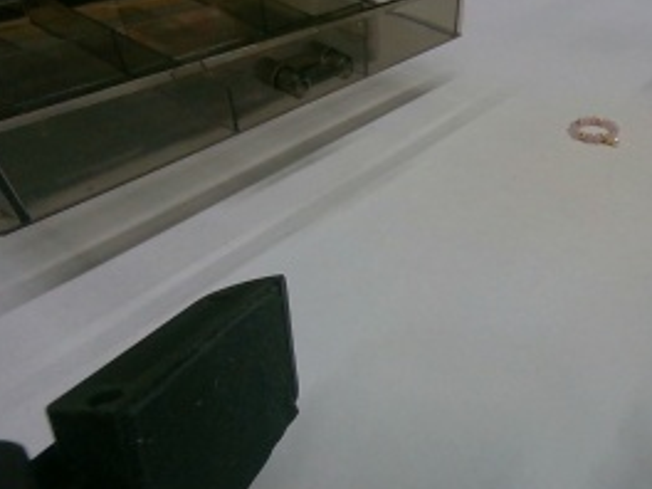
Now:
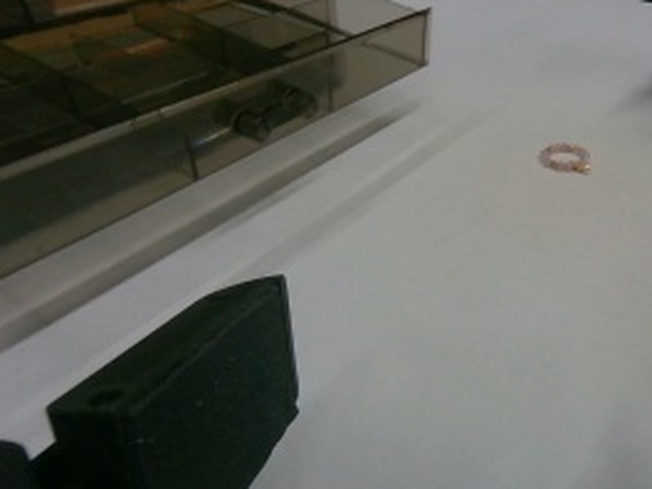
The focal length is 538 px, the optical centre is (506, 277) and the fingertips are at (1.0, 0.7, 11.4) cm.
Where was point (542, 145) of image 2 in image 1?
[571, 118]
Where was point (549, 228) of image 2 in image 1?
[577, 196]
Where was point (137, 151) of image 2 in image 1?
[180, 106]
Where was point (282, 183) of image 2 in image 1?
[317, 146]
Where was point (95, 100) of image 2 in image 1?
[144, 56]
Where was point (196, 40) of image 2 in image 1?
[237, 7]
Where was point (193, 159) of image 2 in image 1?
[235, 115]
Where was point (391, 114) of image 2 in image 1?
[423, 86]
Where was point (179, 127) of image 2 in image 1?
[221, 81]
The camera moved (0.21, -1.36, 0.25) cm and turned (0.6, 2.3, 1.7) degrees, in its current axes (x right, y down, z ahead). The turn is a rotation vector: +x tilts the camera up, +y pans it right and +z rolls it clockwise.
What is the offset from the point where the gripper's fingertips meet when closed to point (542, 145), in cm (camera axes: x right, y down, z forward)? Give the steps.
Same point in image 1: (571, 118)
Lens distortion: small
Without the rotation = (571, 118) rotated by (-0.6, -2.3, -1.7) degrees = (544, 123)
Disparity in y = 123 - 145 = -22 px
Pixels from centre = 123 - 277 = -154 px
Depth = (focal length · move down - pixels from centre · move ahead) / disparity = (538 · (-1.36) - (-154) · 0.25) / (-22) = (-731.68 - (-38.5)) / (-22) = -693.18 / (-22) = 31.5 cm
Right of the camera = (x - centre x) · depth / focal length = (542 - 506) · 31.5 / 538 = 2.1 cm
Down from the camera = (y - centre y) · depth / focal length = (145 - 277) · 31.5 / 538 = -7.7 cm
Offset = (right, down, depth) - fingertips = (2.1, -7.7, 31.5) - (1.0, 0.7, 11.4) = (1.1, -8.4, 20.1) cm
Between the fingers? no
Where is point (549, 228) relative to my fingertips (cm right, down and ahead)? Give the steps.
Same point in image 1: (577, 196)
Lens distortion: small
Without the rotation = (577, 196) rotated by (-0.6, -2.3, -1.7) degrees = (553, 200)
Disparity in y = 200 - 228 = -28 px
Pixels from centre = 200 - 277 = -77 px
Depth = (focal length · move down - pixels from centre · move ahead) / disparity = (538 · (-1.36) - (-77) · 0.25) / (-28) = (-731.68 - (-19.25)) / (-28) = -712.43 / (-28) = 25.4 cm
Right of the camera = (x - centre x) · depth / focal length = (549 - 506) · 25.4 / 538 = 2.0 cm
Down from the camera = (y - centre y) · depth / focal length = (228 - 277) · 25.4 / 538 = -2.3 cm
Offset = (right, down, depth) - fingertips = (2.0, -2.3, 25.4) - (1.0, 0.7, 11.4) = (1.0, -3.0, 14.0) cm
Between the fingers? no
